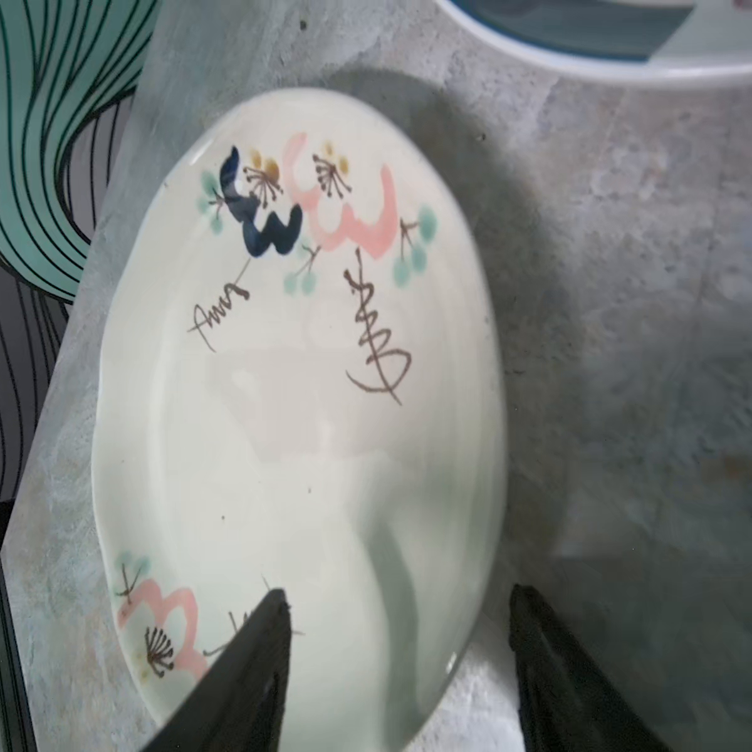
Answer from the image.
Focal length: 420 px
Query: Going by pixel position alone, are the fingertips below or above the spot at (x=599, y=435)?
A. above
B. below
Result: B.
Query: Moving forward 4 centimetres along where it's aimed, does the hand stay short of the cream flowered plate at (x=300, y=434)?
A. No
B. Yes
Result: B.
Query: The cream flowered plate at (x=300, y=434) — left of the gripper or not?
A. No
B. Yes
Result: B.
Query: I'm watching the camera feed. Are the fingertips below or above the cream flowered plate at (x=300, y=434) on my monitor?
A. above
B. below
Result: B.
